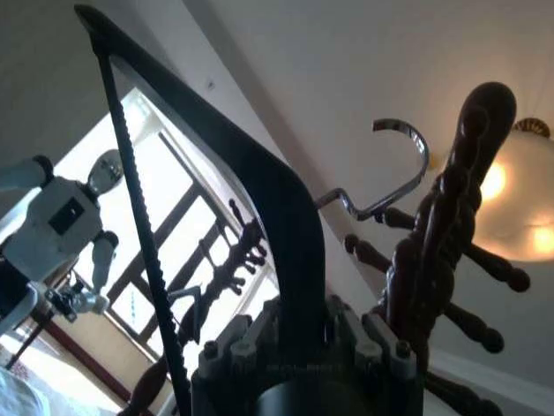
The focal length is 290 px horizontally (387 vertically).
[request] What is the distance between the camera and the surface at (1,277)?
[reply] 1.34m
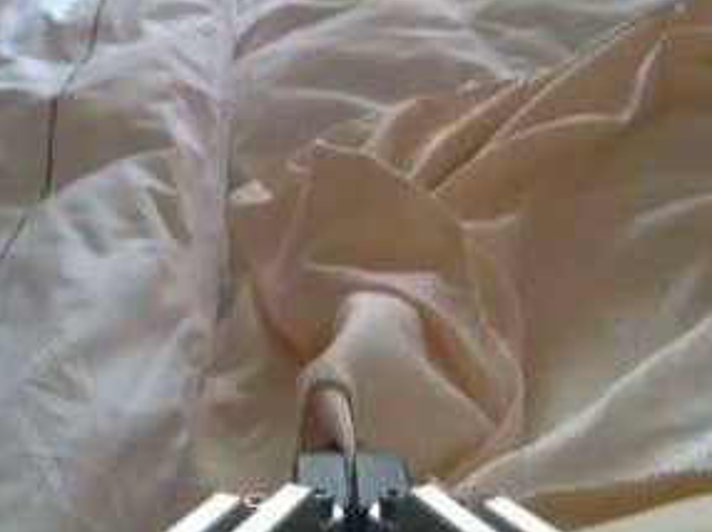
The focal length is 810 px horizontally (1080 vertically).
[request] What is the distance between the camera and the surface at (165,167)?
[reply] 0.68m
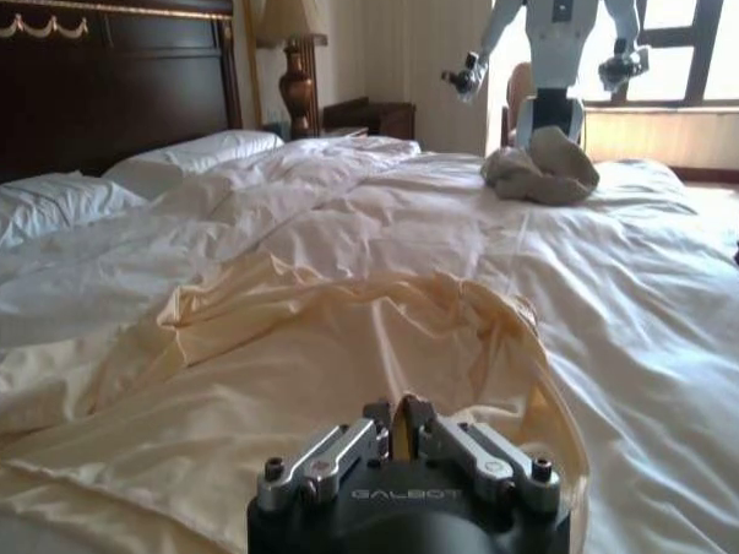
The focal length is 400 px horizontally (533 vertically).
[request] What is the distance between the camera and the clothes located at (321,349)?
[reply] 0.64m
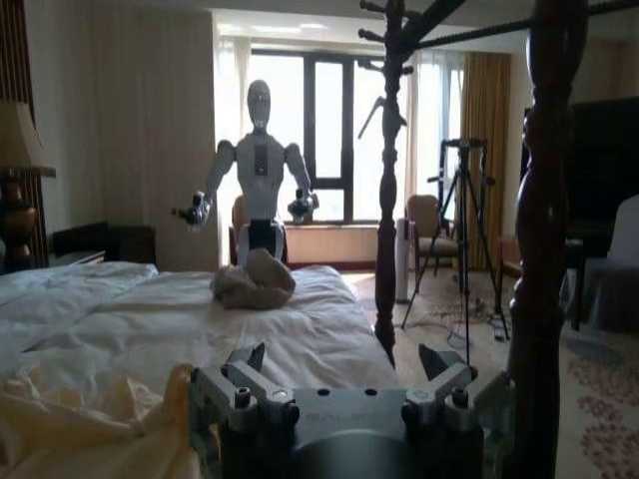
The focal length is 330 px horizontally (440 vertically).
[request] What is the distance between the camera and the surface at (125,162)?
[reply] 3.35m
